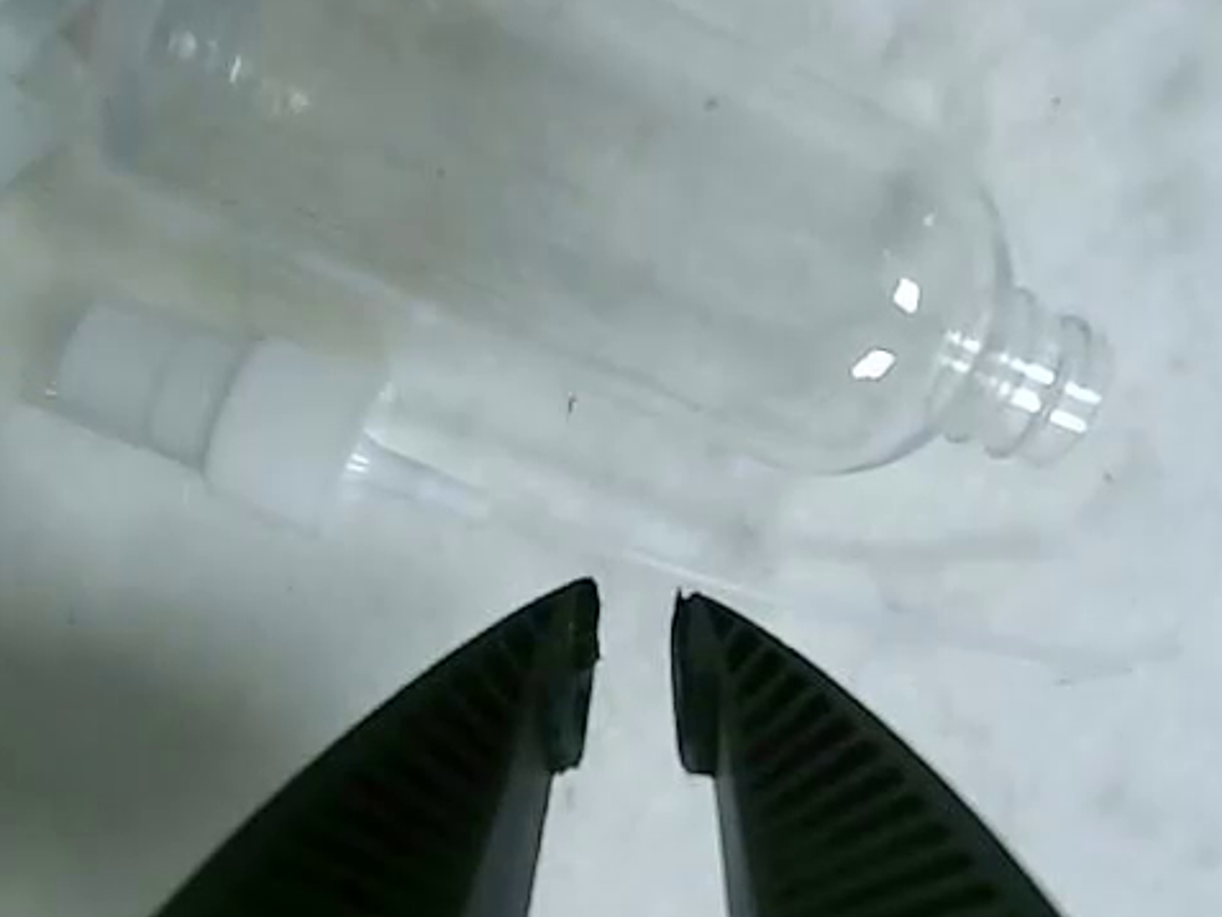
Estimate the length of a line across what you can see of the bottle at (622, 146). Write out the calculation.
Real span ≈ 4.9 cm
Opposite edges: (531, 346), (682, 16)
Span in pixels = √((682 - 531)² + (346 - 16)²) = 363 px
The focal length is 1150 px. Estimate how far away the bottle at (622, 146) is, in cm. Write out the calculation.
Depth = focal length · real span / span in pixels = 1150 · 4.9 / 363 = 15.5 cm
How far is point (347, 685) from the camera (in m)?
0.183
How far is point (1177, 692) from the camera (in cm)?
18.9
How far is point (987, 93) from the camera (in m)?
0.159
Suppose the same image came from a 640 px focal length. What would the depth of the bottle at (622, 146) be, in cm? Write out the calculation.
Depth = focal length · real span / span in pixels = 640 · 4.9 / 363 = 8.6 cm
